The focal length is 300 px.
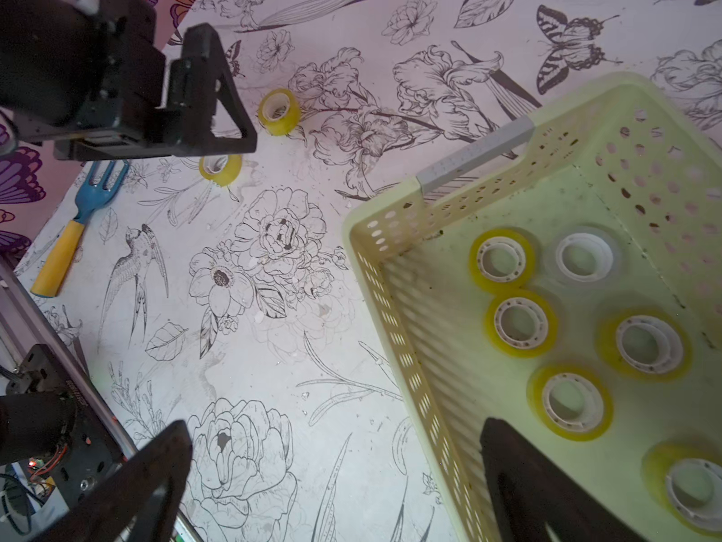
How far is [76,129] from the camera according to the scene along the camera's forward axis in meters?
0.142

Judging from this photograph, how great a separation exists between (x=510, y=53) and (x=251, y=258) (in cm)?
33.3

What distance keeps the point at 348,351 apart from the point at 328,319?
0.034 meters

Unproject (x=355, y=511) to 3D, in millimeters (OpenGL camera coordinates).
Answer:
(-6, -184, -252)

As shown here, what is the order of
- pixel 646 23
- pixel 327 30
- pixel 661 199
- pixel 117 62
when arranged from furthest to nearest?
pixel 327 30, pixel 646 23, pixel 661 199, pixel 117 62

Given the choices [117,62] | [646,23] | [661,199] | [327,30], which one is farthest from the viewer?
[327,30]

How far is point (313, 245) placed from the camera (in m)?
0.316

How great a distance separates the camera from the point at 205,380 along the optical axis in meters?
0.308

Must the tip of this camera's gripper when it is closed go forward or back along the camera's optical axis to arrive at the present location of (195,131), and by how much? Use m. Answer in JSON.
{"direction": "forward", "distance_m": 0.059}

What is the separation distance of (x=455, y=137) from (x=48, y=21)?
0.296 metres

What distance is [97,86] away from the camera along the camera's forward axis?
13.8 centimetres

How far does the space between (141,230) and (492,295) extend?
0.418 m

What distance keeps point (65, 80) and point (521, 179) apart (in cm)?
30.1

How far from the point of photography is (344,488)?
0.257m

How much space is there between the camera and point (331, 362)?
28.4cm

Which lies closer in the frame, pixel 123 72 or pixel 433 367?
pixel 123 72

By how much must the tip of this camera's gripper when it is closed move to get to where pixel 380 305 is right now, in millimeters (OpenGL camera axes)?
(20, 27, -126)

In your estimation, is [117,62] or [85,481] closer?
[117,62]

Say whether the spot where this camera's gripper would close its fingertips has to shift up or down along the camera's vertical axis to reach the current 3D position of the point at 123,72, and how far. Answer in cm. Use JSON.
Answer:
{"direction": "up", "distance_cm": 13.7}

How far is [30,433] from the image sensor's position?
278 mm

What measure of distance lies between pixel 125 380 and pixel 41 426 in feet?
0.255

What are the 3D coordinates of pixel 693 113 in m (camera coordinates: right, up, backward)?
(0.269, 0.119, -0.268)

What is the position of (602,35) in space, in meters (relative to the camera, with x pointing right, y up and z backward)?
(0.224, 0.205, -0.300)

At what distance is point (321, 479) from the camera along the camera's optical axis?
0.263 m

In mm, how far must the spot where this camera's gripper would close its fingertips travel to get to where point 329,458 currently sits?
200

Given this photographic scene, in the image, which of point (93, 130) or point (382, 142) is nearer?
point (93, 130)

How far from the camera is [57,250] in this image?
37.5cm
